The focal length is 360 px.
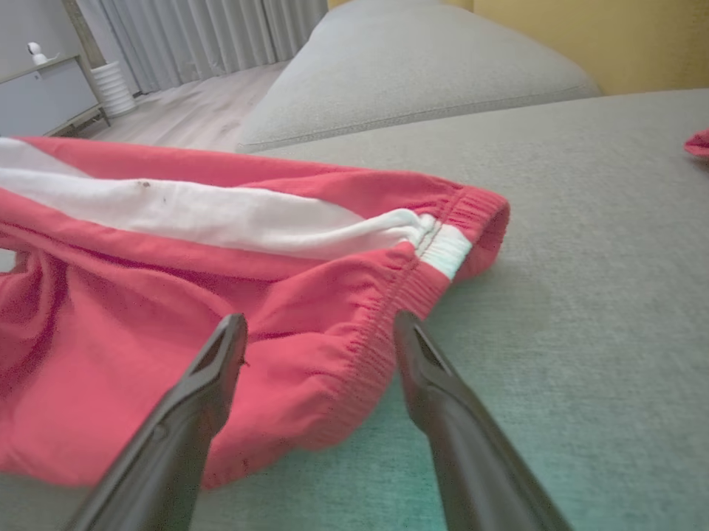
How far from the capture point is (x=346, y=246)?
138 millimetres

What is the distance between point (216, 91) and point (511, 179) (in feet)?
10.156

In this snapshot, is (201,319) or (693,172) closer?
(201,319)

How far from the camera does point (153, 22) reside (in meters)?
3.173

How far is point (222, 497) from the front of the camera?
0.117 metres

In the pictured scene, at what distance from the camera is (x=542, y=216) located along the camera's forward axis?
0.204m

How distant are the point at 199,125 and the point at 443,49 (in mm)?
1826

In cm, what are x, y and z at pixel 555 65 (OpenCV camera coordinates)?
(28.0, -28.1, 55.4)

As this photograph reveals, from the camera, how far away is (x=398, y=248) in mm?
132

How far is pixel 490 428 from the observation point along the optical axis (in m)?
0.070

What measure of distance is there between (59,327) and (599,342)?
0.219 m

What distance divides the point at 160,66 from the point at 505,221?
164.71 inches

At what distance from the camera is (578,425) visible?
121mm

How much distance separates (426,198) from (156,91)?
4190 millimetres

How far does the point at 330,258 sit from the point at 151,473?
0.095m

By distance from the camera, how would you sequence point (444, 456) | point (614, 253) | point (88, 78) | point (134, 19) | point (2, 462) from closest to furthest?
point (444, 456) → point (2, 462) → point (614, 253) → point (88, 78) → point (134, 19)

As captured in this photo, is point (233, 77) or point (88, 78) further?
point (233, 77)

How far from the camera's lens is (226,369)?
0.082 metres

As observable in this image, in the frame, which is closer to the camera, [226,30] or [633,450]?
[633,450]

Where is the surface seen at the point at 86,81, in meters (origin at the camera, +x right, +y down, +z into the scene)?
(-1.881, -1.305, 2.425)

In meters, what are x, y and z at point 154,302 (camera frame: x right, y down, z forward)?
(-0.082, 0.015, 0.140)

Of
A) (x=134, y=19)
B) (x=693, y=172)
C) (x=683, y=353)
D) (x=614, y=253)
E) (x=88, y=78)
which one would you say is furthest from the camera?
(x=134, y=19)

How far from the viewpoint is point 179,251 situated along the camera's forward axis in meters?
0.141
